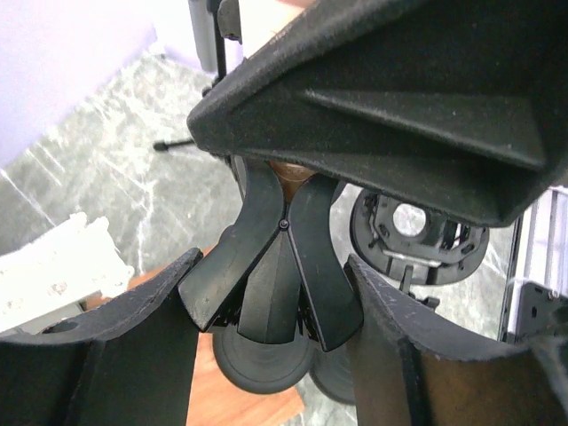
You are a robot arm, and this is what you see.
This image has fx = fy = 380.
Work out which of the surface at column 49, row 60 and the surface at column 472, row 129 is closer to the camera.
surface at column 472, row 129
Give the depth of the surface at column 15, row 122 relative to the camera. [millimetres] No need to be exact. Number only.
539
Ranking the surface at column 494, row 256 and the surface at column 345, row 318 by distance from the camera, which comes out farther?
surface at column 494, row 256
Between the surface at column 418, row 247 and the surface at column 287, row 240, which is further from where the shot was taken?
surface at column 418, row 247
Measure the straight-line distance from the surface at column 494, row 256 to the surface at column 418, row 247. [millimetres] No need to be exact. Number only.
333
